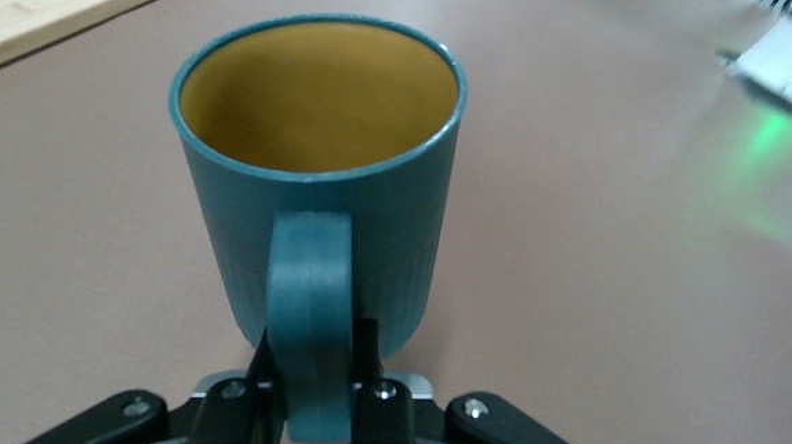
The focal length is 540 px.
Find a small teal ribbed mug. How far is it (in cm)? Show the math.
Position in the image: (318, 120)
Endpoints: (293, 16), (396, 350)
Apparent size = sqrt((396 - 293)**2 + (350 - 16)**2) = 350 px
Actual size ~ 10.8 cm
Distance from the camera = focal length * actual size / apparent size = 540 * 10.8 / 350 = 16.7 cm
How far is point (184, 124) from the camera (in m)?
0.126
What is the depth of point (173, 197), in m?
0.290
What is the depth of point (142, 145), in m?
0.316
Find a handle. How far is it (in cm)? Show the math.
Position in the image: (309, 265)
Endpoints: (268, 327), (351, 327)
Apparent size = 351 - 268 = 83 px
Actual size ~ 1.7 cm
Distance from the camera = focal length * actual size / apparent size = 540 * 1.7 / 83 = 11.1 cm
